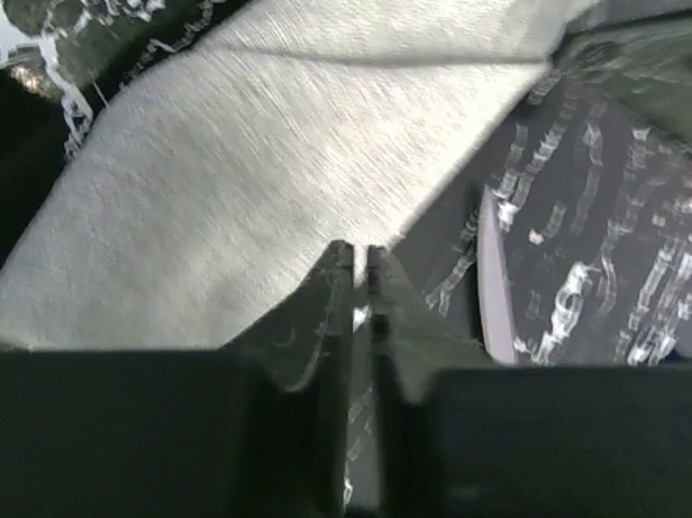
> Can you tell me the distance from the gripper's fingers to the cloth located at (325, 113)?
1.5 in away.
